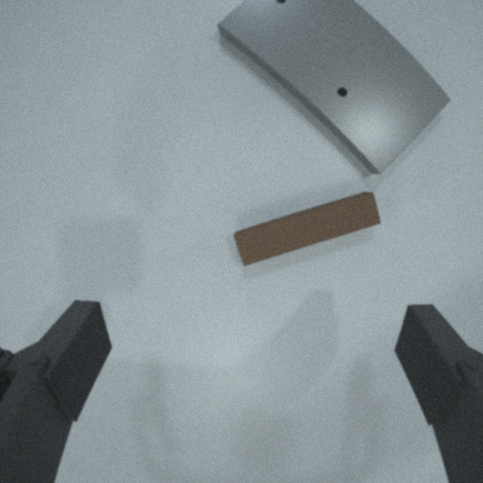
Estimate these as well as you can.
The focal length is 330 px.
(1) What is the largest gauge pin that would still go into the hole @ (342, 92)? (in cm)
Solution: 0.5
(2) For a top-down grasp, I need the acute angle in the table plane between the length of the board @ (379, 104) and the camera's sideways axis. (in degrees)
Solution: 43
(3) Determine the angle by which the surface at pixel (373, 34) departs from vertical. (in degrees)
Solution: 90
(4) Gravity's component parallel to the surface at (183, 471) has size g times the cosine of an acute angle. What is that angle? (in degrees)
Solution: 90
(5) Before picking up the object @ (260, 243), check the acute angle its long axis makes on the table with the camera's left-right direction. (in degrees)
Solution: 19
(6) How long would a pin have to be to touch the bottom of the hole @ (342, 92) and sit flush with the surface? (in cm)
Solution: 0.7
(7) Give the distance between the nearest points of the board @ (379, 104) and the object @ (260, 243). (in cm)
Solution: 0.9
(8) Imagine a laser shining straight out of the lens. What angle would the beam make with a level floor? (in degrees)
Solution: 79
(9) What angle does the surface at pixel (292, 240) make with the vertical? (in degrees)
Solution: 90
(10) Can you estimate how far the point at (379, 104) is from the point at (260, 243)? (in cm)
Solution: 8.7
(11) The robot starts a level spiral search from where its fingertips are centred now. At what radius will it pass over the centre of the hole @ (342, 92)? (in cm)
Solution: 10.0
